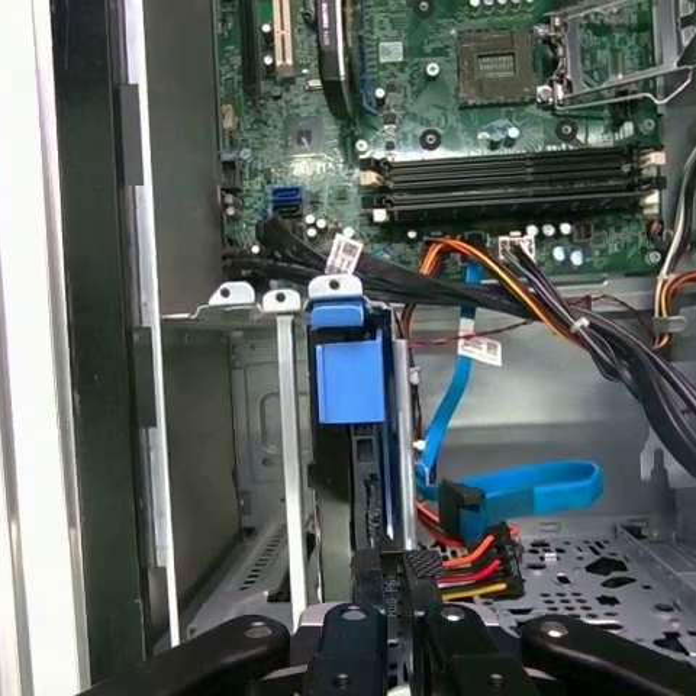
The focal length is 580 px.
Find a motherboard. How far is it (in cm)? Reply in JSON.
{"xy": [393, 123], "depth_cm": 32.5}
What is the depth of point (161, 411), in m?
0.183
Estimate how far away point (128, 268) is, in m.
0.179
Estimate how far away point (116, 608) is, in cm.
17.8
